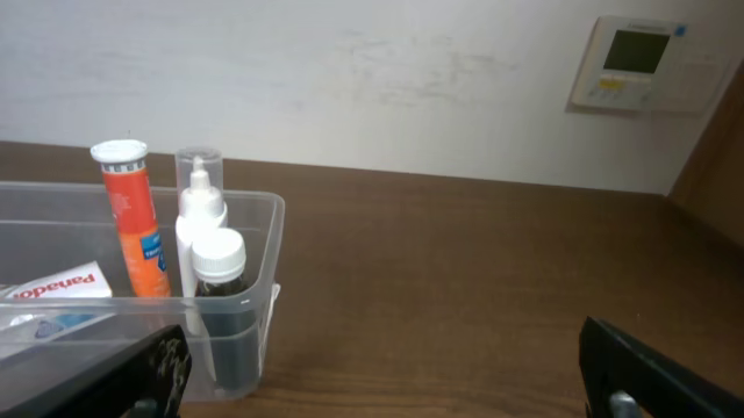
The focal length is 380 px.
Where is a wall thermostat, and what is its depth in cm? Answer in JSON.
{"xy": [634, 51], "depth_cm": 53.1}
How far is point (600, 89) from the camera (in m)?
0.558
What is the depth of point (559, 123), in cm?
59.0
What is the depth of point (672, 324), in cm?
36.2
